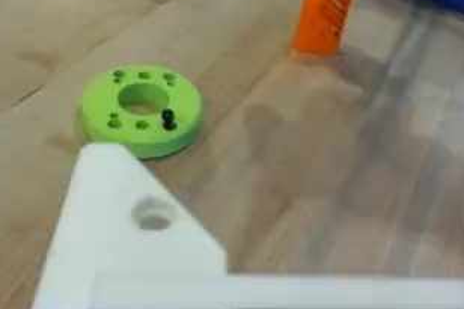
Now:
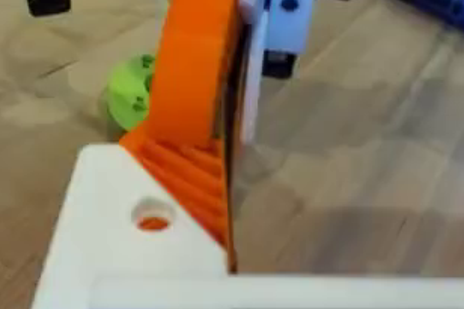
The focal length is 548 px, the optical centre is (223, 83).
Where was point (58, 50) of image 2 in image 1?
[27, 75]
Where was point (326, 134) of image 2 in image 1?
[307, 127]
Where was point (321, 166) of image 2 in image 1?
[305, 160]
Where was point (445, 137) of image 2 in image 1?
[427, 115]
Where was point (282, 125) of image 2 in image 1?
[262, 123]
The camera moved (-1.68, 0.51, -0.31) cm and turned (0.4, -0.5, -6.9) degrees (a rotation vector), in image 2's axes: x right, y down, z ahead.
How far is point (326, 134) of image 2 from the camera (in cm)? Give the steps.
Same point in image 1: (307, 127)
Lens distortion: small
Corrected for the turn = (307, 127) rotated by (-0.4, 0.5, 6.9) degrees = (306, 141)
Shift in x = 306 - 326 = -20 px
Pixels from centre = 306 - 223 = 83 px
Depth = (focal length × move right - pixels from centre × move ahead) / shift = (548 × (-1.68) - 83 × (-0.31)) / (-20) = (-920.64 - (-25.73)) / (-20) = -894.91 / (-20) = 44.7 cm
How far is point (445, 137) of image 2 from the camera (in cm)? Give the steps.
Same point in image 1: (427, 115)
Lens distortion: small
Corrected for the turn = (427, 115) rotated by (-0.4, 0.5, 6.9) degrees = (427, 144)
Shift in x = 427 - 445 = -18 px
Pixels from centre = 427 - 223 = 204 px
Depth = (focal length × move right - pixels from centre × move ahead) / shift = (548 × (-1.68) - 204 × (-0.31)) / (-18) = (-920.64 - (-63.24)) / (-18) = -857.4 / (-18) = 47.6 cm
